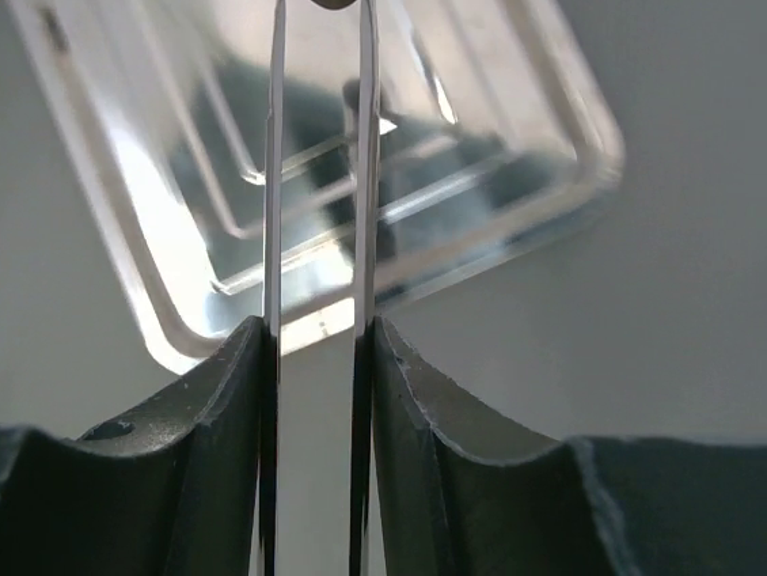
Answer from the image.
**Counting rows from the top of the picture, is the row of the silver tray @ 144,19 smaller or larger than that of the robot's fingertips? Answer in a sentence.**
The row number is smaller for the silver tray @ 144,19.

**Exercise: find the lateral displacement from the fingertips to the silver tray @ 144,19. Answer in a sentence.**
That's 10.1 centimeters left.

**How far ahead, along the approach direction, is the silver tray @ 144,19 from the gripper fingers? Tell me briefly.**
21.0 centimeters forward.

